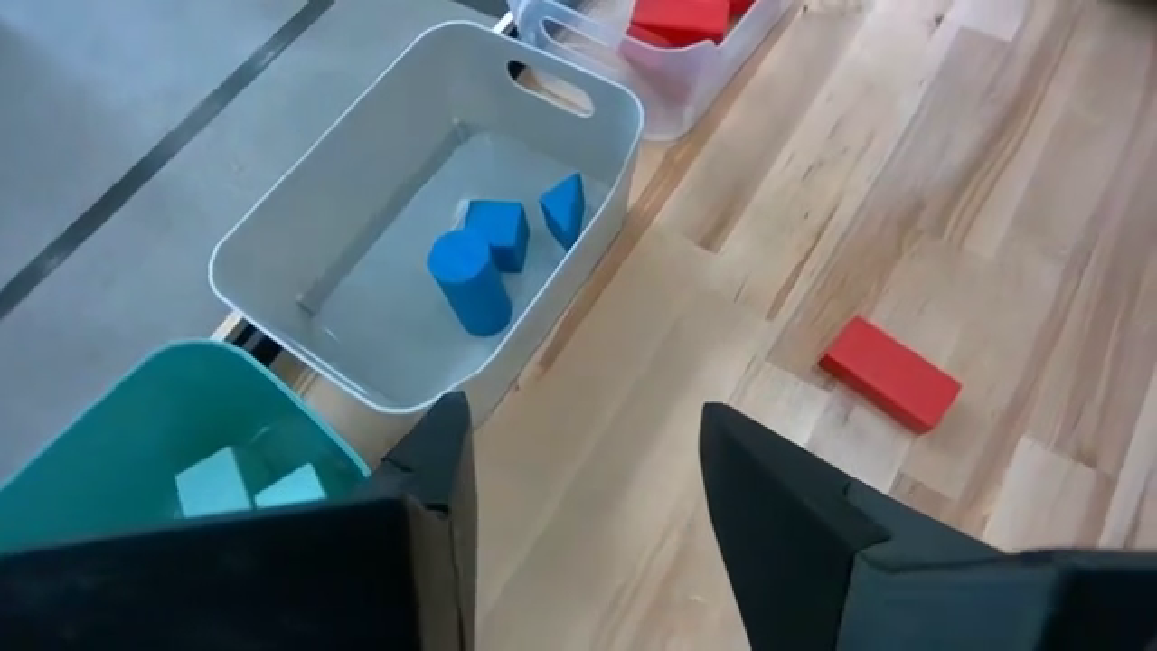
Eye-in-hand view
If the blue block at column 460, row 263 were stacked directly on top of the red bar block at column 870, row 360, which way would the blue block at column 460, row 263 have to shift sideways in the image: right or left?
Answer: Right
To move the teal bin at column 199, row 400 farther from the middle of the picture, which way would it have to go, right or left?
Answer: Left
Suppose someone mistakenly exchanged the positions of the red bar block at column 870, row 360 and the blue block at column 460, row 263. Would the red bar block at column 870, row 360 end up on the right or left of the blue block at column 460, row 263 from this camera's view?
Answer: Left
